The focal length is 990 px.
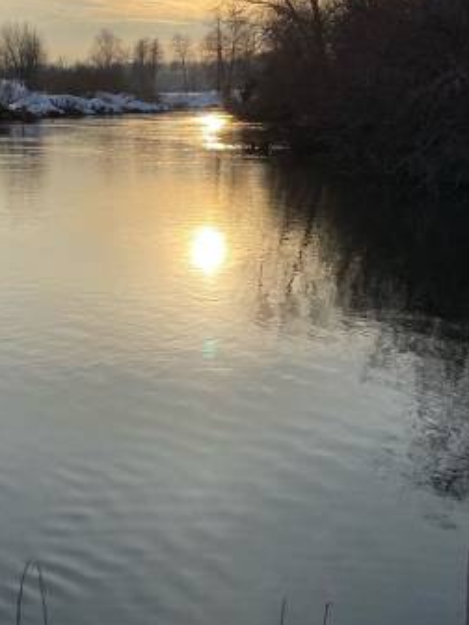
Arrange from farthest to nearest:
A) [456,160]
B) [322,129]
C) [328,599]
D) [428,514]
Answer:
[322,129] → [456,160] → [428,514] → [328,599]

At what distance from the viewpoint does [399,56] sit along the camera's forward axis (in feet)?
89.3

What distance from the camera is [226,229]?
65.7ft

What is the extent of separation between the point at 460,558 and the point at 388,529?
54cm

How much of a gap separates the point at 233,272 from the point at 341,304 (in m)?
2.46

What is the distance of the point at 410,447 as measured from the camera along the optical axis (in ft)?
27.1

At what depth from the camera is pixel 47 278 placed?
1432cm

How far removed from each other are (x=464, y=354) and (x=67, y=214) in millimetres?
11779

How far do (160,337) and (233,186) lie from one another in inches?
703

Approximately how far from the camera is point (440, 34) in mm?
17064

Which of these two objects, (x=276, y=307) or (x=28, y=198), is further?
(x=28, y=198)

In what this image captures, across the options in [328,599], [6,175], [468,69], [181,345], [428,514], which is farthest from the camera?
[6,175]

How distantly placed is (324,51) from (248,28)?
20.3 ft

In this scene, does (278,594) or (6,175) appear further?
(6,175)

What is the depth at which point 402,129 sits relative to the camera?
27.2 meters

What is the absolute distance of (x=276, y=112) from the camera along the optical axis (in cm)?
4631

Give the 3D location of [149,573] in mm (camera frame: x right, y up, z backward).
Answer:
(-508, -1559, -5900)

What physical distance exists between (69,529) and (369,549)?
1.95m

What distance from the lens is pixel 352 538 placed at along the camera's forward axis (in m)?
6.57

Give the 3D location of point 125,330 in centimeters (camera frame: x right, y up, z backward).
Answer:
(-128, -20, -1152)

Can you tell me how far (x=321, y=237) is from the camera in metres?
19.9

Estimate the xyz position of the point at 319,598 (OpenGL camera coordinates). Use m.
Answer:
(0.49, -1.66, -5.78)

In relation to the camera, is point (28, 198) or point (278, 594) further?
point (28, 198)
